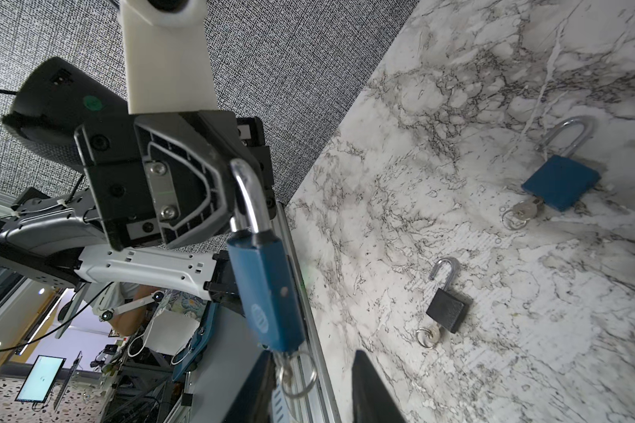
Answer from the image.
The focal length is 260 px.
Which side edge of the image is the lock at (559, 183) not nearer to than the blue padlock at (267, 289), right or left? Left.
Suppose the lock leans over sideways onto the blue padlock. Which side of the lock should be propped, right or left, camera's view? Left.
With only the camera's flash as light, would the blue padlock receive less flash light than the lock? No.
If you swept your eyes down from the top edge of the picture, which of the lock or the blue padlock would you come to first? The lock.
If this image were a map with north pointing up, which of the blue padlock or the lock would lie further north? The lock.
